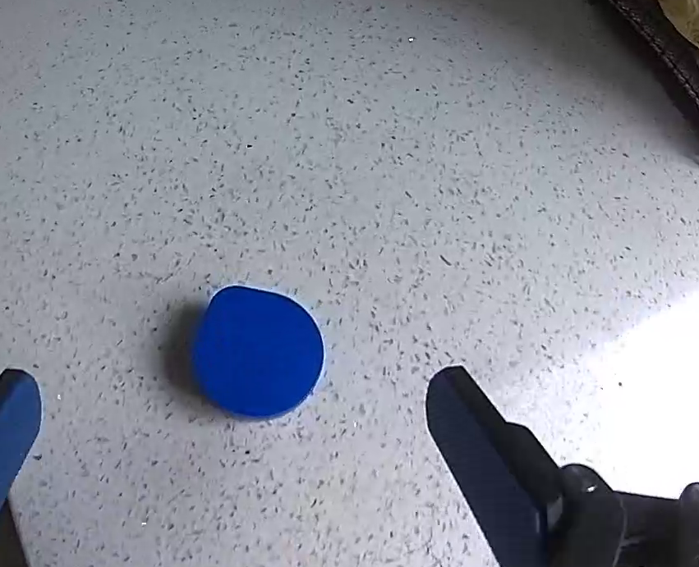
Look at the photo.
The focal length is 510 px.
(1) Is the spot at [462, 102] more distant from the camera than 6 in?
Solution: Yes
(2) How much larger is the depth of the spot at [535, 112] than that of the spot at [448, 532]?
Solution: 2.9 in
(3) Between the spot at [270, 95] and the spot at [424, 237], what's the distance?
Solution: 3.7 in
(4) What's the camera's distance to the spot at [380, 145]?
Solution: 8.3 in
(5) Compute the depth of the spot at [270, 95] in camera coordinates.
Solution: 8.3 in
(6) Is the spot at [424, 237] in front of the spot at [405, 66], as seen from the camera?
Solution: Yes
